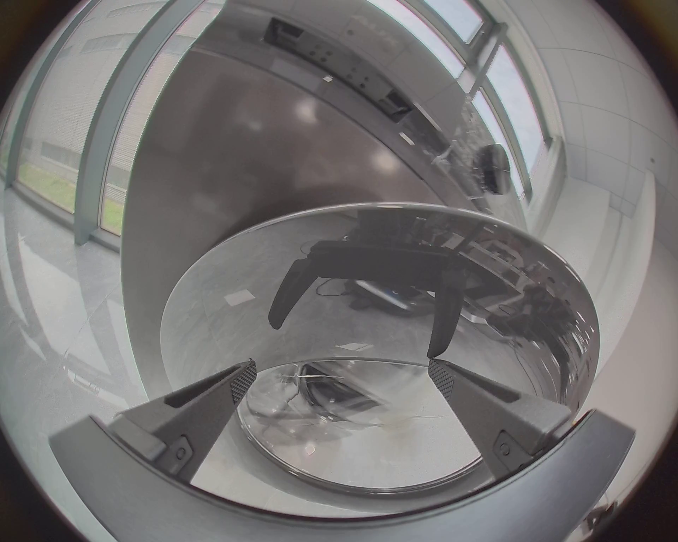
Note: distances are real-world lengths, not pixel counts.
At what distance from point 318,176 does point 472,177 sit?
154 millimetres

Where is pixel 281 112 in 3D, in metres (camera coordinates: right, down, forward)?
(-0.038, -0.104, 0.094)

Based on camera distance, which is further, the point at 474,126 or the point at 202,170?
the point at 474,126

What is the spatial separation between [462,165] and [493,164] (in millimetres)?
55

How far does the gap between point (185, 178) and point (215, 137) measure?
0.035m

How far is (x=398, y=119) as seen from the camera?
111 mm

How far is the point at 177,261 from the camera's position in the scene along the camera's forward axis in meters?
0.120

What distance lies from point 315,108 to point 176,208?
121mm

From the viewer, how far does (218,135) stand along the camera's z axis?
90mm

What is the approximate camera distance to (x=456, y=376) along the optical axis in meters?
0.065

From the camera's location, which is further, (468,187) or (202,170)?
(468,187)

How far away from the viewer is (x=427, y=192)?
0.150 m

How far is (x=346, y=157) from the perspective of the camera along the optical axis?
12.1cm

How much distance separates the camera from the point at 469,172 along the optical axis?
0.471ft

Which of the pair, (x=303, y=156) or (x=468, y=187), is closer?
(x=303, y=156)

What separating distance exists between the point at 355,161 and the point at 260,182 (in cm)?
7.0

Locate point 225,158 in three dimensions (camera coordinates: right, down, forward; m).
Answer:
(-0.076, -0.076, 0.099)

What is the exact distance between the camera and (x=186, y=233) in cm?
11.3

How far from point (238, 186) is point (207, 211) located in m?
0.030

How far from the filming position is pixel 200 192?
104 millimetres

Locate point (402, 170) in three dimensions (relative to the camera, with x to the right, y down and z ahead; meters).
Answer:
(0.052, -0.083, 0.135)
